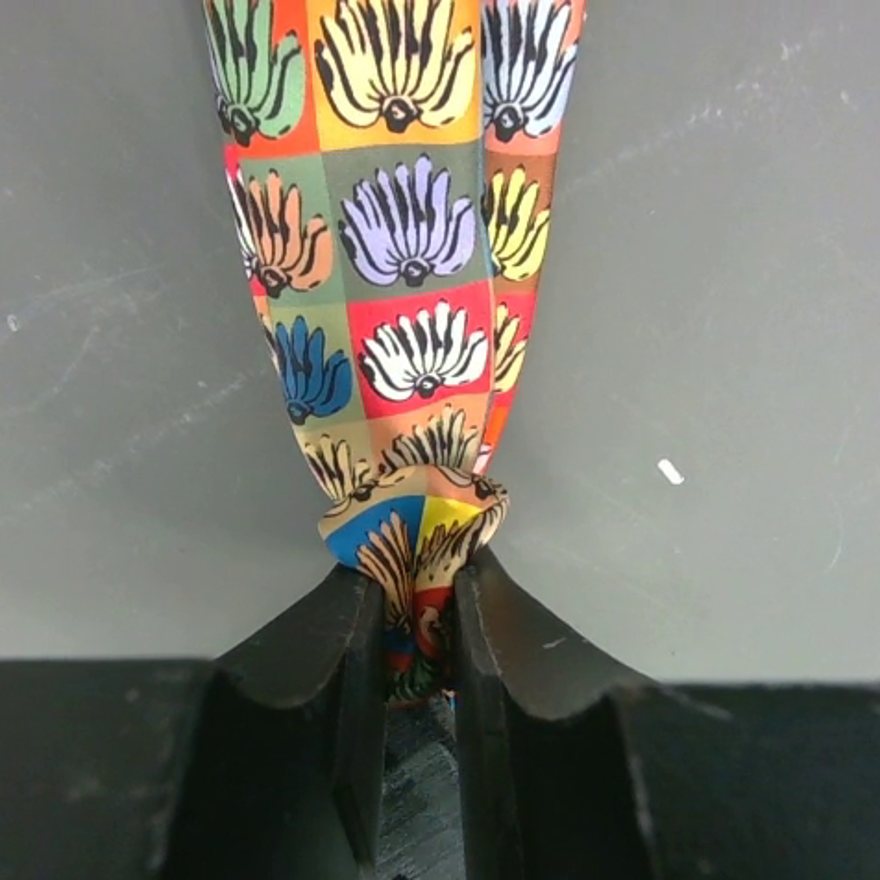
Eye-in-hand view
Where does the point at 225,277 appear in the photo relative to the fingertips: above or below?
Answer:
above
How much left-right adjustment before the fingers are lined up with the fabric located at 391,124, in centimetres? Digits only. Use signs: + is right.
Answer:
-0.4
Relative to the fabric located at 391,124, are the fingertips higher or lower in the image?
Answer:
lower
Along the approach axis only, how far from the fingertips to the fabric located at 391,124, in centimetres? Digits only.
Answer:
0.6
